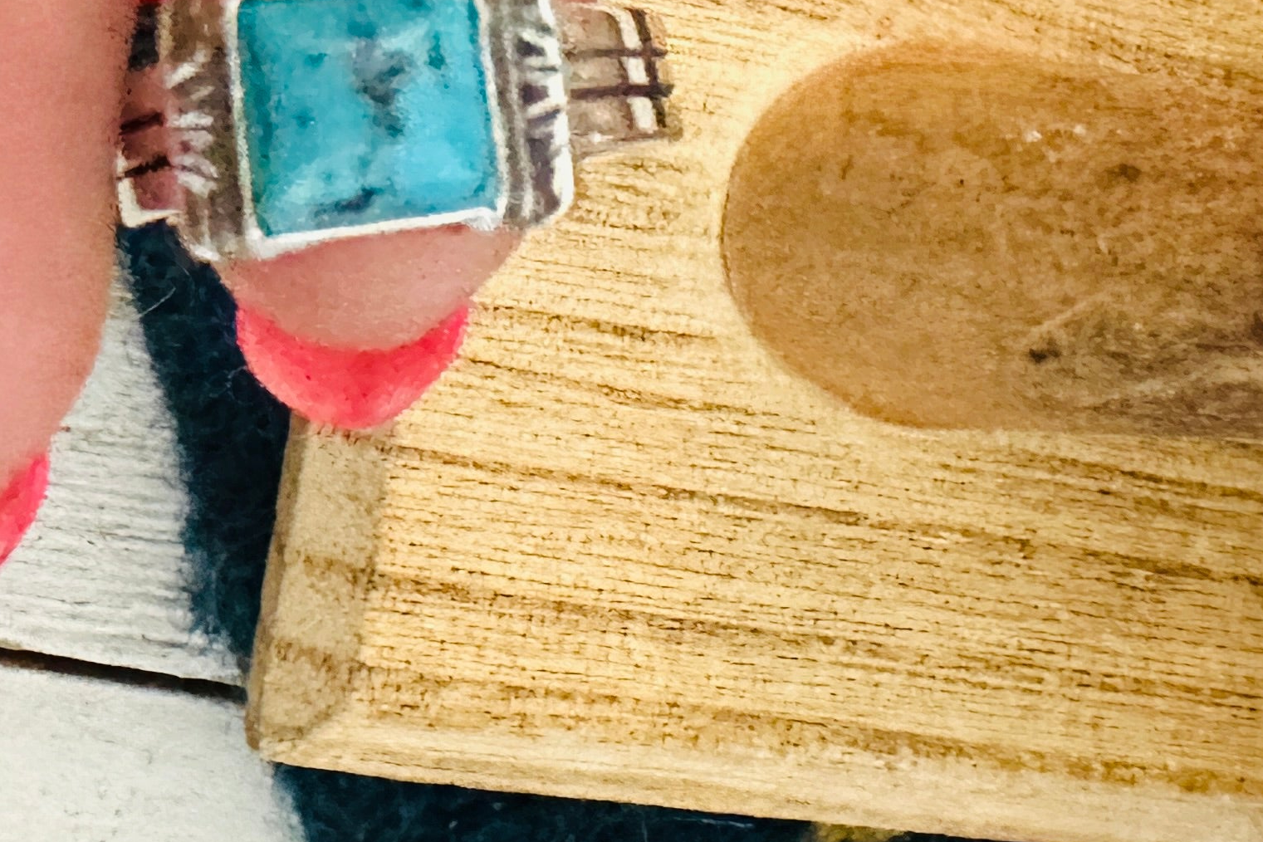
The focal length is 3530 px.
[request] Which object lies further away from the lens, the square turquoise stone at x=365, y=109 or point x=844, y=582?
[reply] point x=844, y=582
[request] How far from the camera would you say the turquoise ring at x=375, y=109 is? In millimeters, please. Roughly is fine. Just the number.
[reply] 120
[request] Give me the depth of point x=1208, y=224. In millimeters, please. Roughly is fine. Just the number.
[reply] 135
